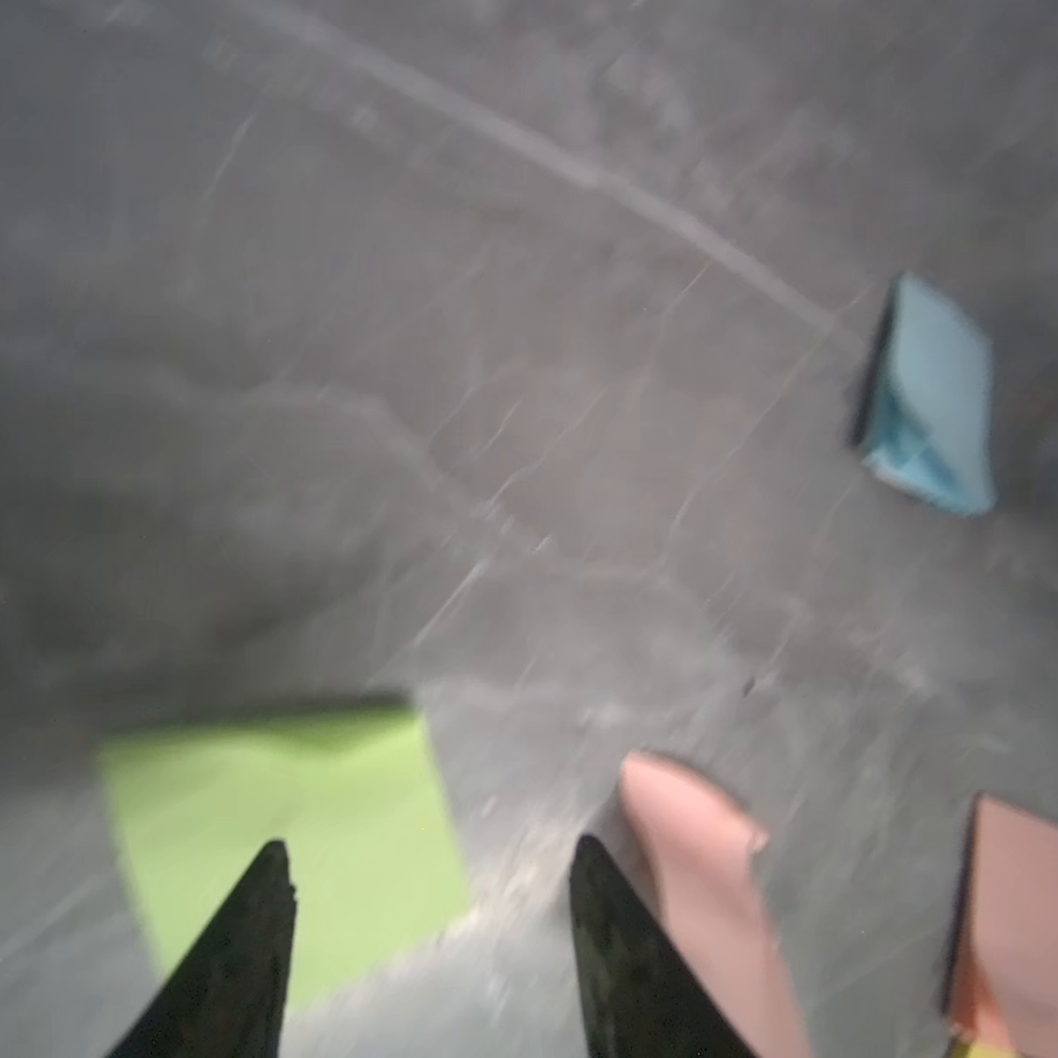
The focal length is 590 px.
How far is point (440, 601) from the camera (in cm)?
16.1
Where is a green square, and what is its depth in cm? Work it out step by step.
Pixel: (331, 783)
Edges: (130, 891), (449, 816)
Span in the image = √((449 − 130)² + (891 − 816)²) = 328 px
Actual span ≈ 7.6 cm
Distance = focal length × actual span / span in the image = 590 × 7.6 / 328 = 13.7 cm
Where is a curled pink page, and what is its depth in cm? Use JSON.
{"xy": [703, 839], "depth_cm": 17.6}
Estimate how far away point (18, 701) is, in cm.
13.0
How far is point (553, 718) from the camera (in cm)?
16.9
